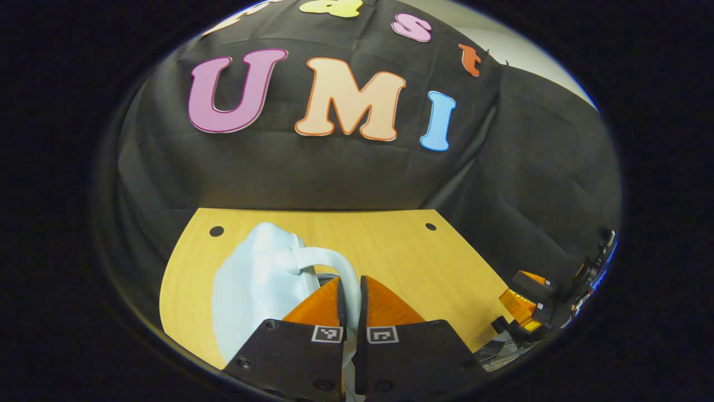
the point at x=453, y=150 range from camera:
71.7 centimetres
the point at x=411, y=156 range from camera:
66.1 centimetres
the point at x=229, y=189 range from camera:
49.9 centimetres
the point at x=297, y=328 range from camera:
6.0 centimetres
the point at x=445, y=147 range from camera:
69.2 centimetres
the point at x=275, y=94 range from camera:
35.7 centimetres
